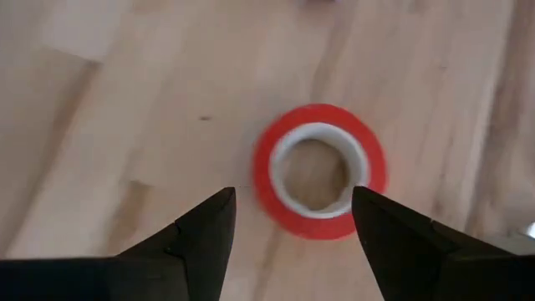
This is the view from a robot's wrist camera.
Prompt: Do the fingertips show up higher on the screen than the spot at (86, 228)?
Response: yes

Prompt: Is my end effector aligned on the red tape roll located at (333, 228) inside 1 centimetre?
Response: no

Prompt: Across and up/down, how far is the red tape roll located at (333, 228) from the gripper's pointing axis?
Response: right 18 mm / down 21 mm

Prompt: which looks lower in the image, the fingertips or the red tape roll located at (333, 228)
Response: the red tape roll located at (333, 228)

